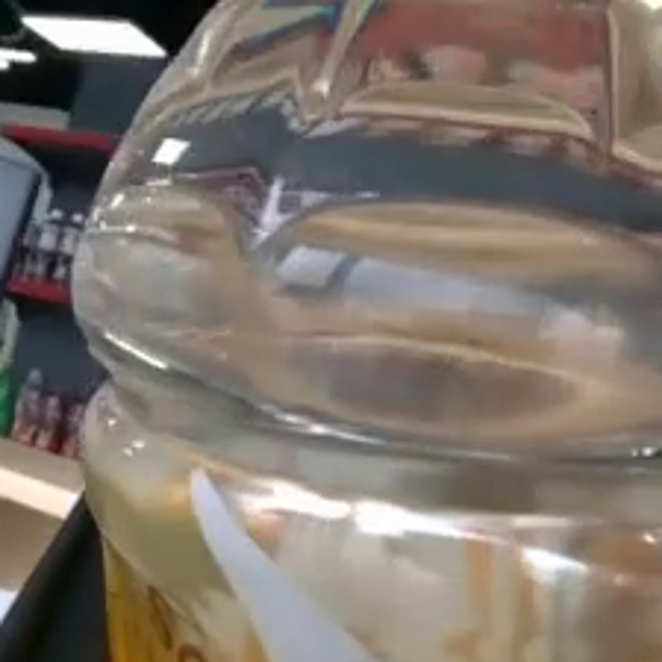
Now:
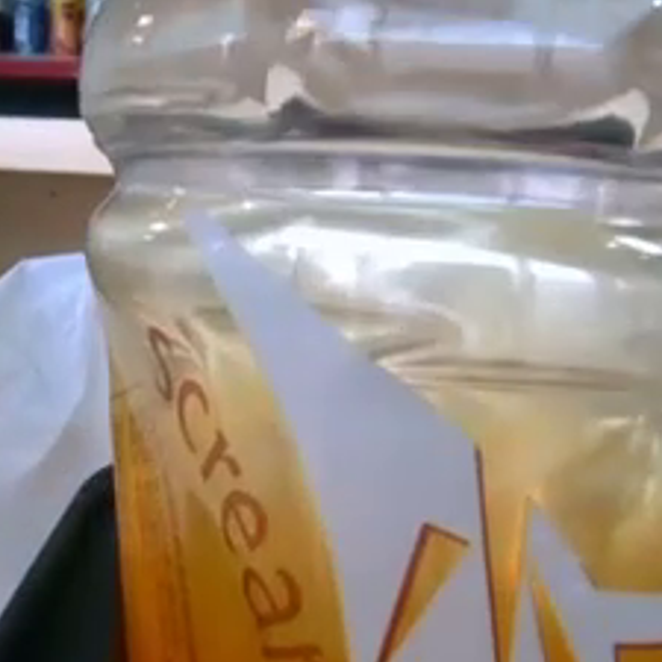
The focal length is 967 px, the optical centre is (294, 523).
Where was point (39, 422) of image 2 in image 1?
out of view
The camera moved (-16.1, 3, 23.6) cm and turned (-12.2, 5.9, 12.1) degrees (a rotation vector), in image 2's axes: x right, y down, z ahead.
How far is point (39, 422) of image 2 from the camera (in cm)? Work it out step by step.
Match in image 1: out of view, so can't triangulate
Depth by eye ≈ 21.8 cm
